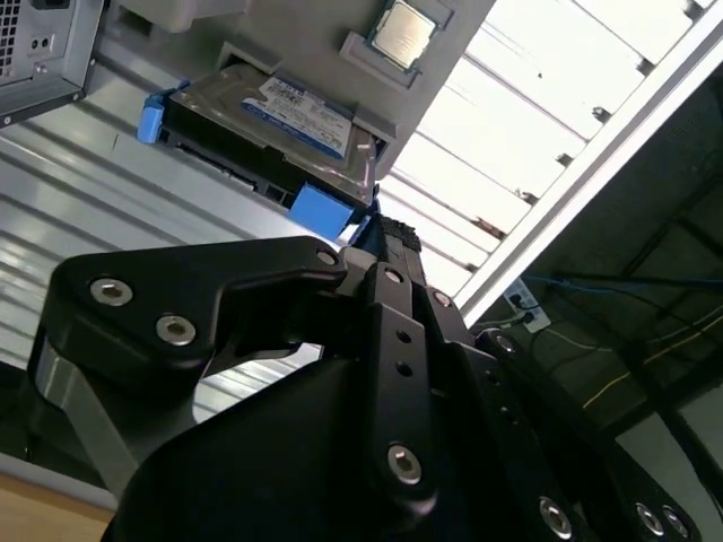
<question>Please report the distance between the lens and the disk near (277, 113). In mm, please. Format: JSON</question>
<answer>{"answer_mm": 242}</answer>
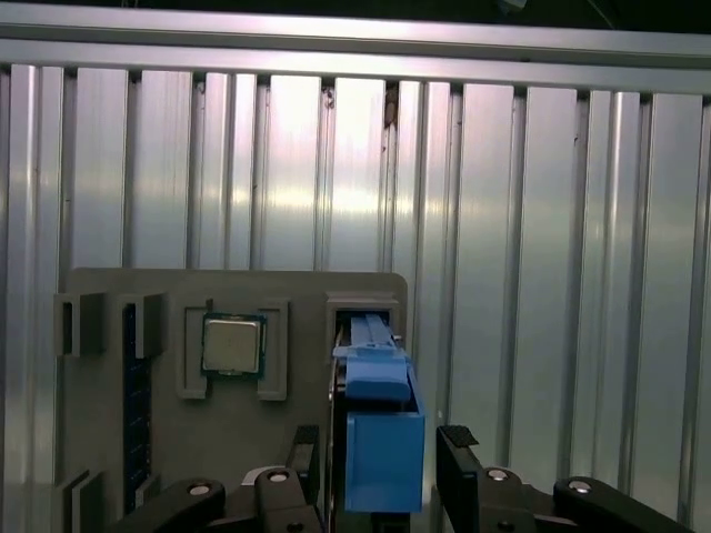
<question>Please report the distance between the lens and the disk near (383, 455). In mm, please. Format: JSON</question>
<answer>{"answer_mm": 116}</answer>
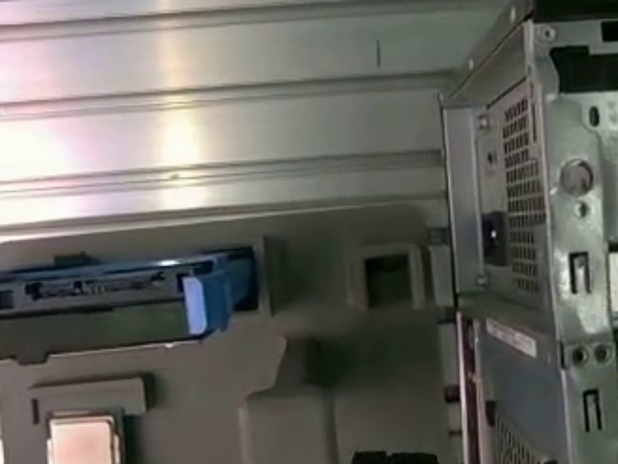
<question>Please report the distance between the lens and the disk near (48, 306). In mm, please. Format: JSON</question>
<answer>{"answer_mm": 226}</answer>
